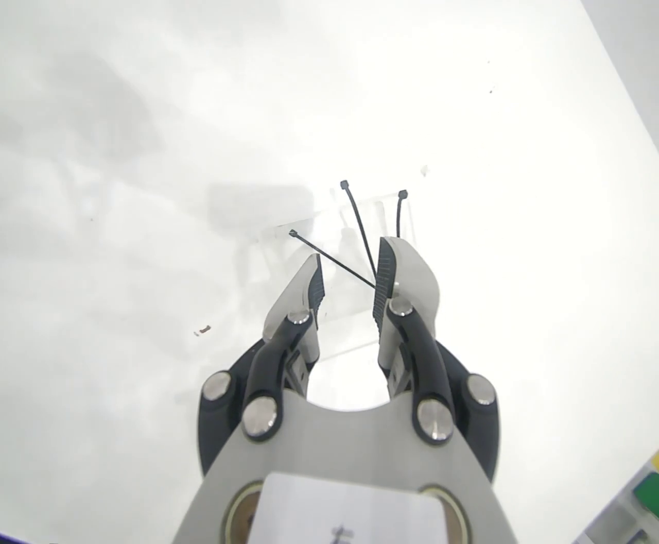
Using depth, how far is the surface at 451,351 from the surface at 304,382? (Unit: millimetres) 178 millimeters
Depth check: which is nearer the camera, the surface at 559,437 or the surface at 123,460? the surface at 123,460
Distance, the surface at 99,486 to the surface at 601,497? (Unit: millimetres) 546 millimeters
